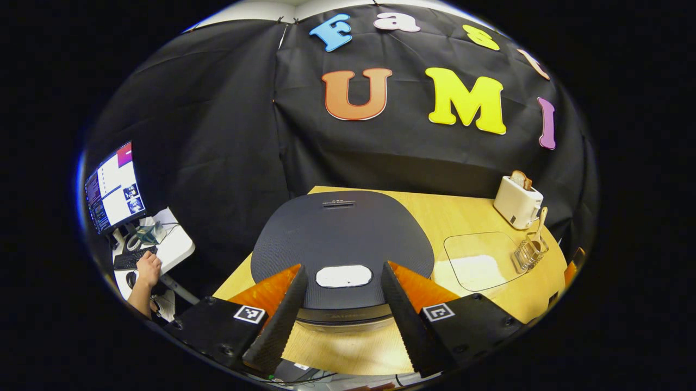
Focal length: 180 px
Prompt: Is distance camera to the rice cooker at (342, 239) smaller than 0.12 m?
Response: no

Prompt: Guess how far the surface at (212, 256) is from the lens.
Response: about 0.674 m

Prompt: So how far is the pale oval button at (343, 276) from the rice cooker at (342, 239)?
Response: about 0.058 m

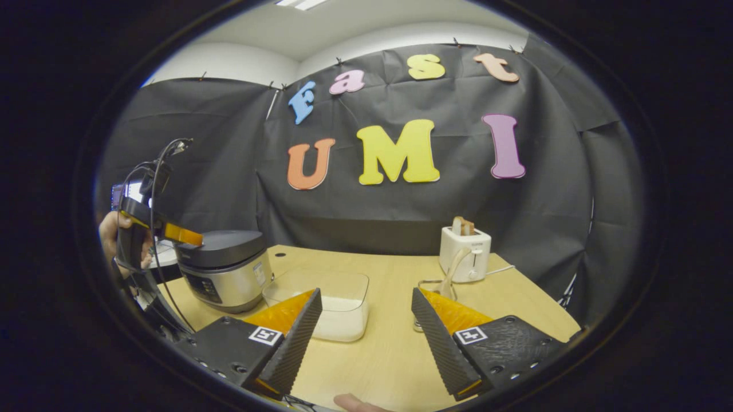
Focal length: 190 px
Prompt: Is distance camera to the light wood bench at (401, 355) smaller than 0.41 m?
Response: yes

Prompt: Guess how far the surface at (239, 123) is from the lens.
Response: about 0.905 m

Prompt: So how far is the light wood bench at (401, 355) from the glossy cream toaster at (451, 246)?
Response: about 0.410 m

